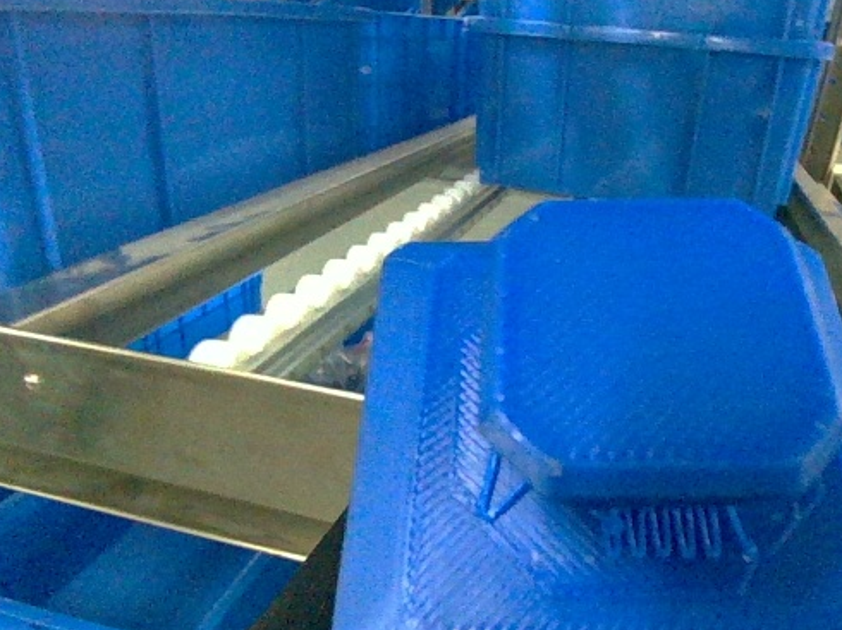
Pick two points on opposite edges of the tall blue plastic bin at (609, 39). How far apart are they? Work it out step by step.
Actual size ≈ 33.6 cm
Endpoints: (473, 30), (831, 54)
Size in pixels = √((831 - 473)² + (54 - 30)²) = 359 px
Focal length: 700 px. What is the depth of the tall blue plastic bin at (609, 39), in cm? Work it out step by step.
Distance = focal length · actual size / size in pixels = 700 · 33.6 / 359 = 65.5 cm
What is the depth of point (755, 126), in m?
0.65
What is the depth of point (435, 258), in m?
0.07
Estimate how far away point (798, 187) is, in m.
0.76
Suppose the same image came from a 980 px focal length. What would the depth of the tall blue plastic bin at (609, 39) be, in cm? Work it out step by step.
Distance = focal length · actual size / size in pixels = 980 · 33.6 / 359 = 91.7 cm
